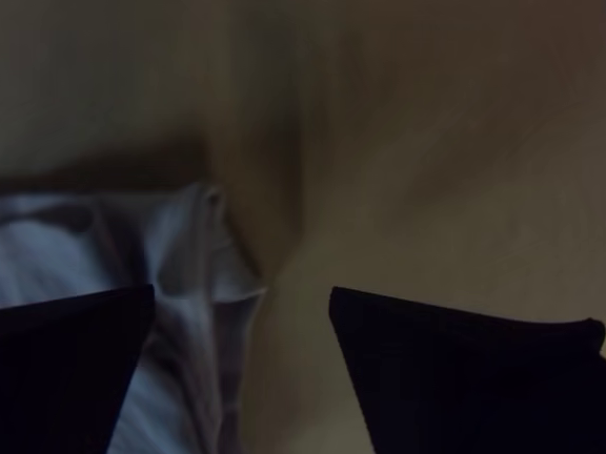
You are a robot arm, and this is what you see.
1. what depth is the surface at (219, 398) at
I'd say 5.4 in.
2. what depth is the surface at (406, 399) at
I'd say 3.1 in.
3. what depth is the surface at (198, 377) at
I'd say 4.9 in.
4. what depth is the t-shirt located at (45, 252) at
I'd say 4.1 in.
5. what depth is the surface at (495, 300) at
I'd say 6.5 in.
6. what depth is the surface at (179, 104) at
I'd say 4.7 in.
